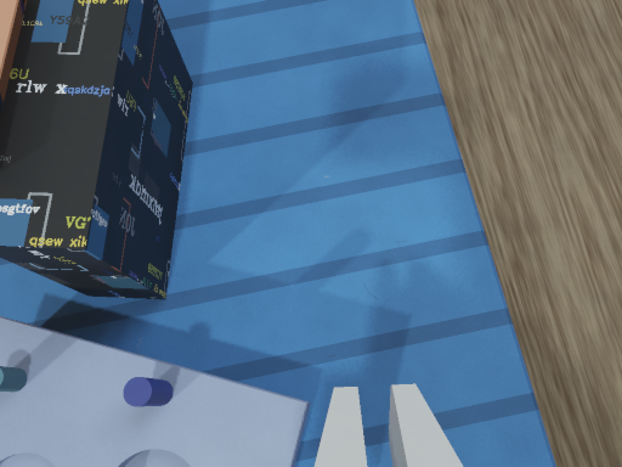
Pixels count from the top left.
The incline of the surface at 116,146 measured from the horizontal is 90 deg.
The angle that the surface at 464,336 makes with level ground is 0 deg.
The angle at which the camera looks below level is 73 deg.
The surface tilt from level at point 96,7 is 0 deg.
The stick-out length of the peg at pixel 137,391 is 25 mm.
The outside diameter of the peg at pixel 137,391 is 9 mm.
